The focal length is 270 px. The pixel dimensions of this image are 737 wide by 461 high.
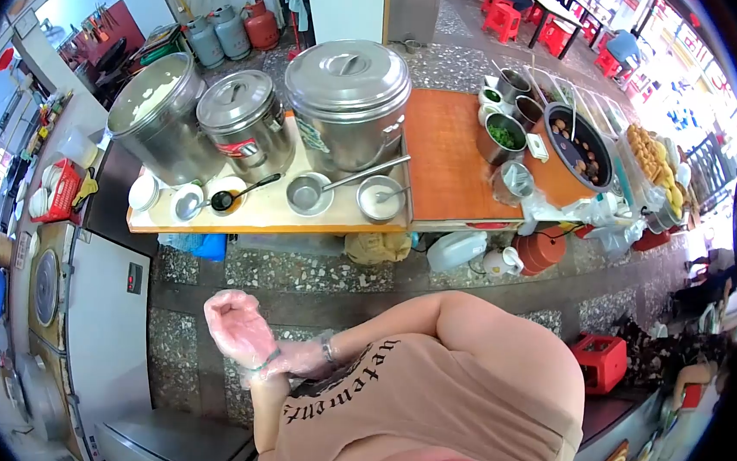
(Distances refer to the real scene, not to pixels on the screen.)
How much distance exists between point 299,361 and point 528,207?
2.775ft

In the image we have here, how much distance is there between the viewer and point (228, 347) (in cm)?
27.0

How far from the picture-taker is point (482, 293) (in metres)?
1.44

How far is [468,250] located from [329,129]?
0.87m

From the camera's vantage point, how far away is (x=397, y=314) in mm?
377

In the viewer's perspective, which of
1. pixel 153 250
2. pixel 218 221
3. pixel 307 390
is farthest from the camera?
pixel 153 250

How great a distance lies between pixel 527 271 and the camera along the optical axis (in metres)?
1.53

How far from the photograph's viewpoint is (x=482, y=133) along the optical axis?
938mm

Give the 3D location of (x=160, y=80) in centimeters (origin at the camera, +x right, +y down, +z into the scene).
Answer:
(-85.8, -63.3, 71.4)

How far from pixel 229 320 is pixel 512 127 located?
3.500 feet

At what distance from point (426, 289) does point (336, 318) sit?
547 mm

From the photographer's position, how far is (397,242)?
1.02 m

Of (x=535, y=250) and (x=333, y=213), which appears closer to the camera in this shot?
(x=333, y=213)

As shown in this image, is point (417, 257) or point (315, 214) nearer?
point (315, 214)

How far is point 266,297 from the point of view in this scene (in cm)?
142.4

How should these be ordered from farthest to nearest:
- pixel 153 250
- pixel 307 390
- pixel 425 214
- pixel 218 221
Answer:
pixel 153 250 > pixel 218 221 > pixel 425 214 > pixel 307 390

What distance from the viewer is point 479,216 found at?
83.1cm

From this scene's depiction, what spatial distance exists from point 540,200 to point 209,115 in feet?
3.75

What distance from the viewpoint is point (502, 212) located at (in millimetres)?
844

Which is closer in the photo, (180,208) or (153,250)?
(180,208)

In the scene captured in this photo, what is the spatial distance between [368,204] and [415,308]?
0.58m

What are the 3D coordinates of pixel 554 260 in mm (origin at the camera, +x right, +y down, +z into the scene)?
(1202, 191, 1391)

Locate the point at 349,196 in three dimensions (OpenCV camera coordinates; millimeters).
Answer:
(-67, -119, 936)
